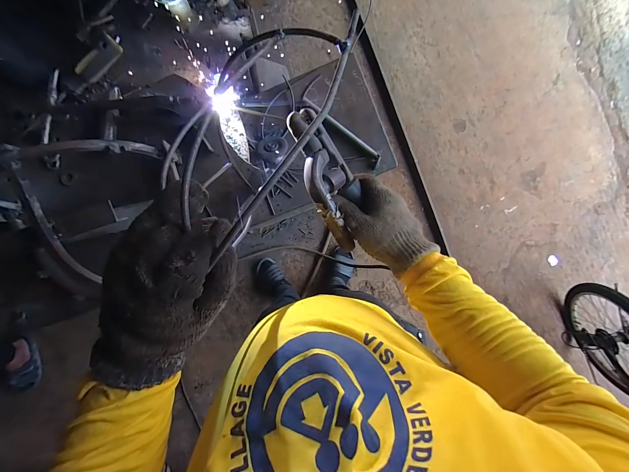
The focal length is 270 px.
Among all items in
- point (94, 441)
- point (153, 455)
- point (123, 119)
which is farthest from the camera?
point (123, 119)

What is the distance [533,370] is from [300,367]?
225mm

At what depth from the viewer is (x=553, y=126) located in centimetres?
139.9

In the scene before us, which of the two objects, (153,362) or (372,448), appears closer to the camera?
(372,448)

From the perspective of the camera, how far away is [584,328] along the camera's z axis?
1225mm

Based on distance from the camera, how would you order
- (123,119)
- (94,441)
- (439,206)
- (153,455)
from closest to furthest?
(94,441) → (153,455) → (123,119) → (439,206)

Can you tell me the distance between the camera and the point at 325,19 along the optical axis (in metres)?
1.219

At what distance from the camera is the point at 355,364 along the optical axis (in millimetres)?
248

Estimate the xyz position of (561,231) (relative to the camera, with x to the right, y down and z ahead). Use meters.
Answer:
(1.248, -0.024, 1.376)

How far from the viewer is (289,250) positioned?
1.255 meters

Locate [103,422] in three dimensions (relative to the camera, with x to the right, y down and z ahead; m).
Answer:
(-0.173, 0.153, 0.223)

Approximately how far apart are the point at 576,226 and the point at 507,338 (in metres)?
1.622

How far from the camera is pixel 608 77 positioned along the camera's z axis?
4.781 feet

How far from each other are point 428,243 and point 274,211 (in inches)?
18.91

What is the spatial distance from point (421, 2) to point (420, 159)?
74.7 centimetres

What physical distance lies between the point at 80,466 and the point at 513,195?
1.651 meters

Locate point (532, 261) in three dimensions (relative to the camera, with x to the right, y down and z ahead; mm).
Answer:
(1075, 126, 1346)

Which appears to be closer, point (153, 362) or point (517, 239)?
point (153, 362)

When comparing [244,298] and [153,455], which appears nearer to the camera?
[153,455]

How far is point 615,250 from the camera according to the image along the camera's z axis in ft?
4.852

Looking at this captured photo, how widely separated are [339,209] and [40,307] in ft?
1.544

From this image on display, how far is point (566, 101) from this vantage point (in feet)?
4.617

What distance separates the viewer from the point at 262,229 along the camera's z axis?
1252 millimetres
